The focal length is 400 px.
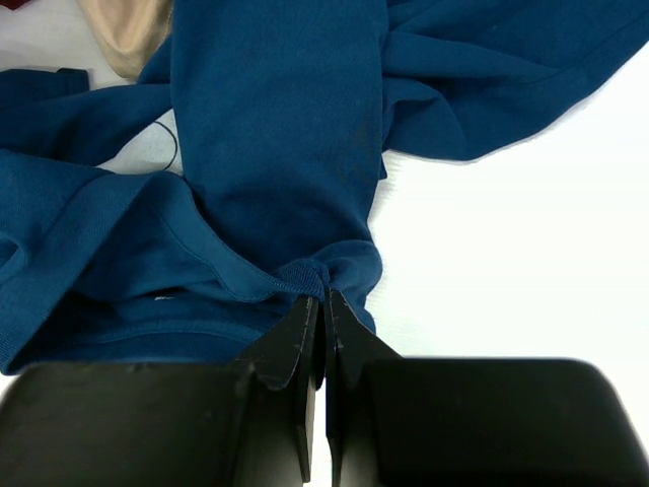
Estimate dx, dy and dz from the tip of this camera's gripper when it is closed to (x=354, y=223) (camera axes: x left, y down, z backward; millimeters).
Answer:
(-18, -31, -71)

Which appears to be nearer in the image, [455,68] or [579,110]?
[455,68]

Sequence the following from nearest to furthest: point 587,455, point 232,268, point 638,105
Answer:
1. point 587,455
2. point 232,268
3. point 638,105

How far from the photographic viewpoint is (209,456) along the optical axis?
3.6cm

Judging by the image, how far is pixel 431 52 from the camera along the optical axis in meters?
0.210

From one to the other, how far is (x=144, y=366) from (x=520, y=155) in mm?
262

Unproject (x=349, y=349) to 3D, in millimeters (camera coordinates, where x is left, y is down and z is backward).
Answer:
(-6, 24, -88)

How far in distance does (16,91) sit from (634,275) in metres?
0.394

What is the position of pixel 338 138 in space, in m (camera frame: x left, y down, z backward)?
(-0.009, -0.052, -0.202)

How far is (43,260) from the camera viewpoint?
17.0 cm

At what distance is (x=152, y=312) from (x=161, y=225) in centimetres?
4.4

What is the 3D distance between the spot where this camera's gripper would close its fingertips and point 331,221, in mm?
73

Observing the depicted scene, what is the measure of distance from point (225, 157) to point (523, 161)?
180mm

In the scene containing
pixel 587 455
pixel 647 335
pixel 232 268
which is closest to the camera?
pixel 587 455

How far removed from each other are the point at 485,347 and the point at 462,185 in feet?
0.363

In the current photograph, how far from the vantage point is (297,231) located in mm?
210

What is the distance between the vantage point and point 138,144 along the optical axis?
0.214 metres

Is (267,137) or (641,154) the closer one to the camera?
(267,137)

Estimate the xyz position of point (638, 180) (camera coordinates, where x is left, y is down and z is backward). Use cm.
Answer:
(-20.0, -3.9, -24.8)

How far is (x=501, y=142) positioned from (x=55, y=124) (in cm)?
25.1

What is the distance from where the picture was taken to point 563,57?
22.8cm

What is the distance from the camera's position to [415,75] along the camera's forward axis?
21.5 cm

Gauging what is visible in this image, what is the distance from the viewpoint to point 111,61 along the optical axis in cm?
22.1

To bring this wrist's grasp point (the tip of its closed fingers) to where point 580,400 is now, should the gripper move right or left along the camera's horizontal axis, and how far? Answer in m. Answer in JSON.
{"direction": "right", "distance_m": 0.020}

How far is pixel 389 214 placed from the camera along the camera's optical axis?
25.3cm

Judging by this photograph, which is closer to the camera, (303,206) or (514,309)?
(303,206)

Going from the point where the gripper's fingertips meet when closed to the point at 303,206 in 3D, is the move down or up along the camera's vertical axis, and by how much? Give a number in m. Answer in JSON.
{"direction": "up", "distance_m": 0.039}
